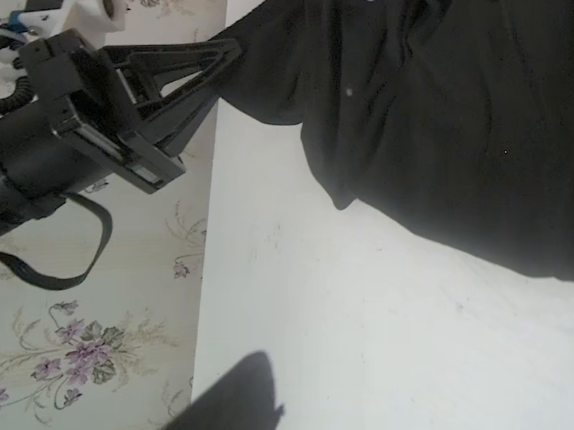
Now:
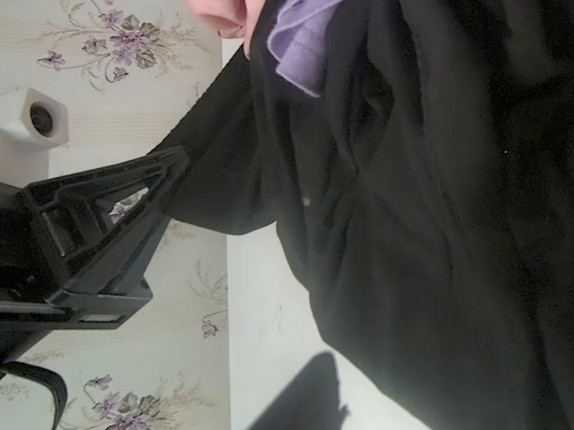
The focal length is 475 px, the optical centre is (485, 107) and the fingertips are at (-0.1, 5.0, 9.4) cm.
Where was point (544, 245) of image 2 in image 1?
out of view
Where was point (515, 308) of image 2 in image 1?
[573, 109]
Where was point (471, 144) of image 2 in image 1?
out of view
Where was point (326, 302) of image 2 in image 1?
[361, 173]
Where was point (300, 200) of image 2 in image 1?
[340, 93]
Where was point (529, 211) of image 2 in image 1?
out of view
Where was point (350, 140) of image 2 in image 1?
[405, 32]
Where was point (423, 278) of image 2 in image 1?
[462, 136]
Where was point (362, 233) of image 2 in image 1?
[404, 109]
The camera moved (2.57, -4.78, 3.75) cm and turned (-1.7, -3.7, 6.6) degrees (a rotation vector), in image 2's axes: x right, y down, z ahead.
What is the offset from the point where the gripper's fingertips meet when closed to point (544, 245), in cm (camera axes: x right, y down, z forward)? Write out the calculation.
Match in image 1: out of view, so can't triangulate
Depth ≈ 10.2 cm
Right of the camera ≈ 1.2 cm
Down from the camera ≈ 2.8 cm
From the fingertips = (right, down, depth) − fingertips = (1.2, 2.8, 10.2) − (-0.1, 5.0, 9.4) = (1.3, -2.2, 0.8) cm
If I closed now, would that point be between the fingertips? no
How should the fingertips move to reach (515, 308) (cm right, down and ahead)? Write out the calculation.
Match in image 1: (573, 109)
Lens distortion: small
Without the rotation = (573, 109) rotated by (1.7, 3.7, -6.6) degrees = (604, 83)
Shift in y = 83 − 308 = -225 px
Pixels from centre = 83 − 107 = -24 px
Depth = (focal length × move down − pixels from centre × move ahead) / shift = (475 × (-4.78) − (-24) × 3.75) / (-225) = (-2270.5 − (-90)) / (-225) = -2180.5 / (-225) = 9.7 cm
Right of the camera ≈ 0.6 cm
Down from the camera ≈ 3.8 cm
From the fingertips = (right, down, depth) − fingertips = (0.6, 3.8, 9.7) − (-0.1, 5.0, 9.4) = (0.7, -1.2, 0.3) cm
If I closed now, would that point be between the fingertips? maybe
